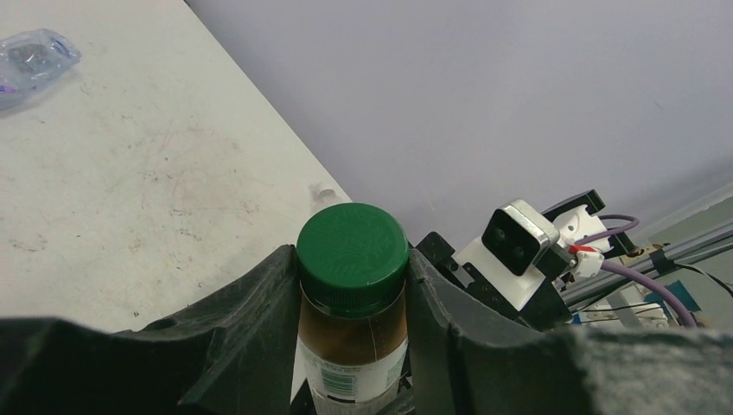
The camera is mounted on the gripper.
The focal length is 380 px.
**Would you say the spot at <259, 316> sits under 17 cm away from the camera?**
yes

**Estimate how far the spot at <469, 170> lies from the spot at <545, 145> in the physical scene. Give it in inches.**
about 5.9 in

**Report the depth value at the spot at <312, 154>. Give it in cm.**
about 83.9 cm

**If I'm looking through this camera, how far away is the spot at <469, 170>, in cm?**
about 76.4 cm

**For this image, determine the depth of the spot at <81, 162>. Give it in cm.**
about 41.3 cm

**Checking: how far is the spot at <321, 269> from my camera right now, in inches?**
about 4.8 in

